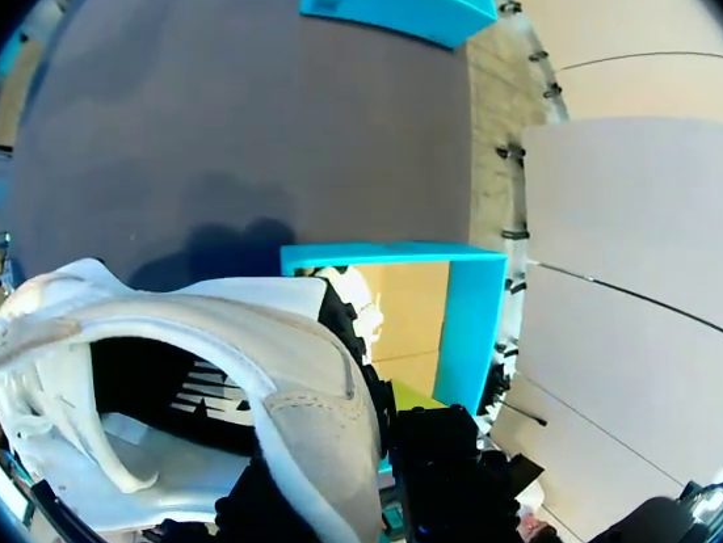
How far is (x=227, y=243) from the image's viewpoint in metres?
0.37

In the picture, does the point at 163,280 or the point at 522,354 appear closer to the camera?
the point at 163,280

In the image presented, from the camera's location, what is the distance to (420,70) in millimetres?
395

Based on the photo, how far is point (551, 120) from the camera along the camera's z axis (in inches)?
59.20

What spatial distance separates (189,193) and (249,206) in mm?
97

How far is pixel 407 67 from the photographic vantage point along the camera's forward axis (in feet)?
1.27

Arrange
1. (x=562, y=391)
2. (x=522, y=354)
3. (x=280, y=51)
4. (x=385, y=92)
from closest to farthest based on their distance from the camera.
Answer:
(x=280, y=51) → (x=385, y=92) → (x=562, y=391) → (x=522, y=354)

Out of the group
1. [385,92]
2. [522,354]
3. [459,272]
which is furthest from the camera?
[522,354]

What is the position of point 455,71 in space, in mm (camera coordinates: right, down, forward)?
(181, -395, 415)

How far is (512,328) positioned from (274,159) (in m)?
1.91

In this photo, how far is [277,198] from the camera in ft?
1.24

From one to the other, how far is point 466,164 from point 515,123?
1436 millimetres

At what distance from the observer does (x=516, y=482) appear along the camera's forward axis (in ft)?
3.10

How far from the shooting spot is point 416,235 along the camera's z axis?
1.517 feet

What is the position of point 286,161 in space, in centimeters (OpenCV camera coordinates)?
(-10.9, -15.9, 37.0)

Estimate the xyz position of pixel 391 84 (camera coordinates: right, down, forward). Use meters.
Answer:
(0.048, -0.316, 0.387)

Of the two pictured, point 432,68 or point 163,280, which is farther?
point 432,68

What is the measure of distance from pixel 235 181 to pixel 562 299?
161.3 centimetres

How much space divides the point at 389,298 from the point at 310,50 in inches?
17.38

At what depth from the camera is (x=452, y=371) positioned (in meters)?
0.49

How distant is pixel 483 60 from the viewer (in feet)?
4.07

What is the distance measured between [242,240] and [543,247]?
5.156 ft

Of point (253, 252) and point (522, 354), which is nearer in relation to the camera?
point (253, 252)
